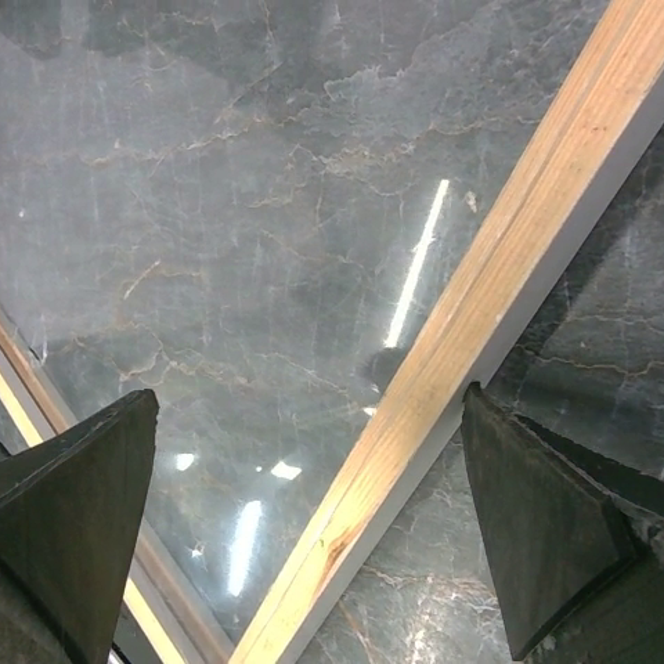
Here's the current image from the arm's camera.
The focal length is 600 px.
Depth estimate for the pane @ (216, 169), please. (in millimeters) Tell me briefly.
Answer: 215 mm, roughly.
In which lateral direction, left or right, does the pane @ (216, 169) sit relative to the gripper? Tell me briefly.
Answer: I'm going with left.
